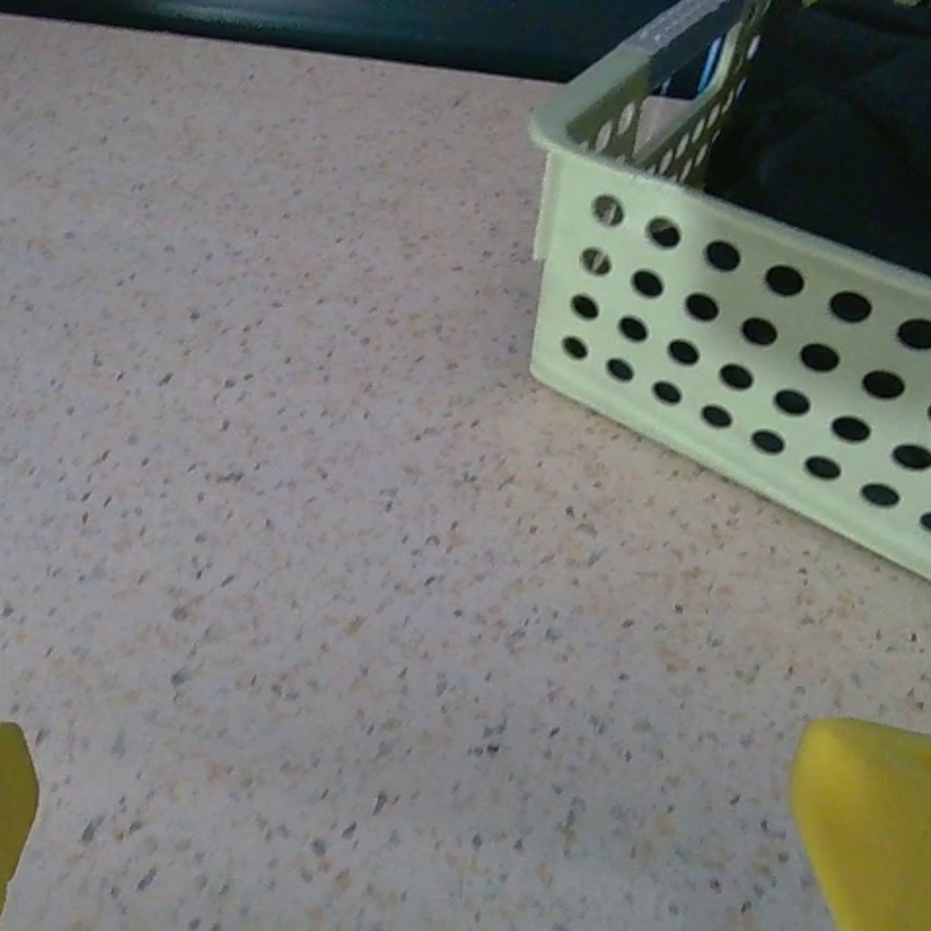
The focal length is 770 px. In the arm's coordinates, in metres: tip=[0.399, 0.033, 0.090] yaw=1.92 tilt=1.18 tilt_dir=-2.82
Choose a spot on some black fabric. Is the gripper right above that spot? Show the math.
Black fabric: pixel (871, 137)
Where the gripper would land: (386, 907)
Gap right in the image: about 0.127 m
Gap up in the image: about 0.169 m
Image right, in the arm's axes = (cos(yaw), sin(yaw)) = (cos(1.92), sin(1.92)) = (-0.342, 0.940)
Image up, in the arm's axes = (-sin(yaw), cos(yaw)) = (-0.940, -0.342)
Move = gap right * image right + gap up * image up = 0.127 * (-0.342, 0.940) + 0.169 * (-0.940, -0.342) = (-0.202, 0.062) m
Target = tip + move = (0.399, 0.033) + (-0.202, 0.062) = (0.197, 0.095) m
Length of the move = sqrt((-0.202)^2 + 0.062^2) = 0.211 m
Lined up (within 0.02 m)? 0.211 >= 0.02, so no
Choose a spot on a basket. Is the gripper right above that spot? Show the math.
Basket: pixel (845, 382)
Where the gripper would land: (386, 907)
Gap right in the image: about 0.104 m
Gap up in the image: about 0.097 m
Image right, in the arm's axes = (cos(yaw), sin(yaw)) = (cos(1.92), sin(1.92)) = (-0.342, 0.940)
Image up, in the arm's axes = (-sin(yaw), cos(yaw)) = (-0.940, -0.342)
Move = gap right * image right + gap up * image up = 0.104 * (-0.342, 0.940) + 0.097 * (-0.940, -0.342) = (-0.127, 0.065) m
Target = tip + move = (0.399, 0.033) + (-0.127, 0.065) = (0.272, 0.098) m
Length of the move = sqrt((-0.127)^2 + 0.065^2) = 0.143 m
Lined up (within 0.02 m)? 0.143 >= 0.02, so no
